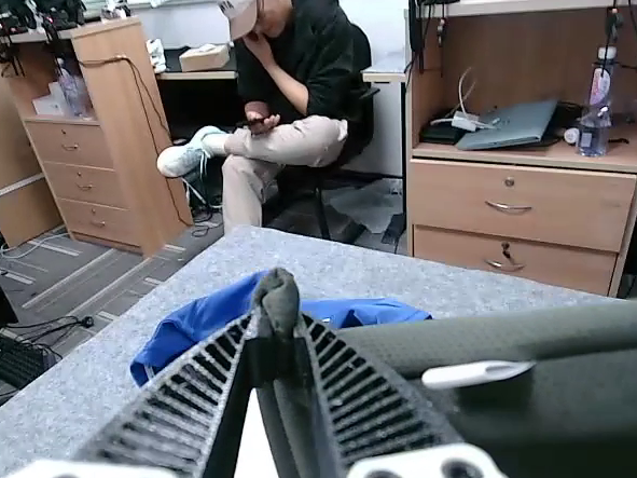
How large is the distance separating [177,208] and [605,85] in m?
1.688

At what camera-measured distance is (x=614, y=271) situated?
3.964 ft

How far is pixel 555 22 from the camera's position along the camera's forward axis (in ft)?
3.848

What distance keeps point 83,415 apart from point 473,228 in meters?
1.082

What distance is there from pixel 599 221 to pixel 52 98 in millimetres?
2060

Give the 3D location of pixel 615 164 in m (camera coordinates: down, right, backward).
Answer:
(-0.161, 0.644, -1.091)

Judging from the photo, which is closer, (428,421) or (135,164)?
(428,421)

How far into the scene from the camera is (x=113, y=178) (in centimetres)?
195.7

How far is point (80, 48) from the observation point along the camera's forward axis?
171.2 cm

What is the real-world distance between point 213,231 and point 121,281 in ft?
1.459

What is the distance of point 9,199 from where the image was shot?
232.4 centimetres

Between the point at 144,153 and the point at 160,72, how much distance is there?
0.338 metres

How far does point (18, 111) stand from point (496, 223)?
195.8 centimetres

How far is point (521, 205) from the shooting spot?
1.235 metres

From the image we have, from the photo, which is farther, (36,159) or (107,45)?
(36,159)

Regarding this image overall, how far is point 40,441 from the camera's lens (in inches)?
19.24

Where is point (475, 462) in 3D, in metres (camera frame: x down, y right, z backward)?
(0.033, 0.024, -0.075)

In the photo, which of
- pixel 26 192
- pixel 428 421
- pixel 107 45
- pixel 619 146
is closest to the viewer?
pixel 428 421

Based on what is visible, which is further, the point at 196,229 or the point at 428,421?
the point at 196,229

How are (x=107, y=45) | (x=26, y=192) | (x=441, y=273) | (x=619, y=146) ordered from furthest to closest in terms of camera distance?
(x=26, y=192) → (x=107, y=45) → (x=619, y=146) → (x=441, y=273)

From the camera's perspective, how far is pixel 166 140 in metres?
2.056

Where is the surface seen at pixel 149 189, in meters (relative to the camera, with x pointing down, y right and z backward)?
(-0.211, -0.721, -2.059)

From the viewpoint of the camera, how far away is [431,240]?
4.683 feet
